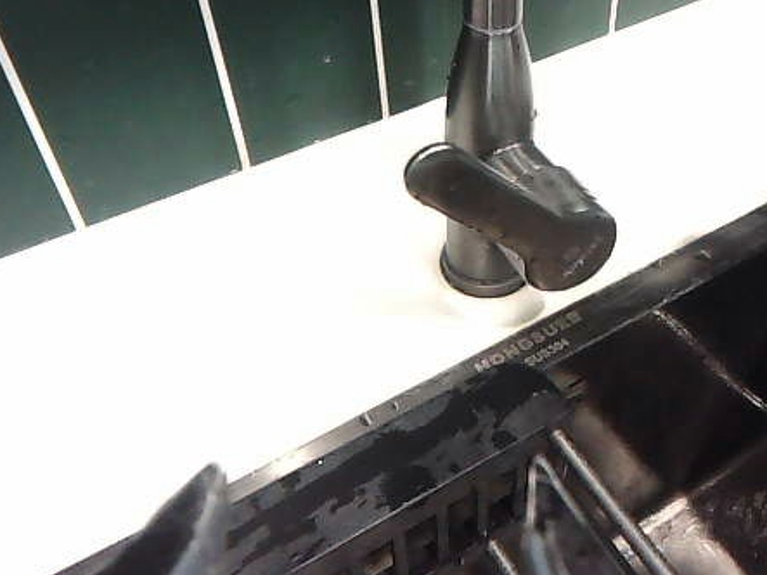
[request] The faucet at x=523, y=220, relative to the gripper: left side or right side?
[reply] right
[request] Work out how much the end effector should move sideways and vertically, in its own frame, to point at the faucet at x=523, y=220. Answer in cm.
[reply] 3.4 cm to the right and 7.2 cm down
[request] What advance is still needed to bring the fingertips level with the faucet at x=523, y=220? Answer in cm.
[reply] 17.6 cm
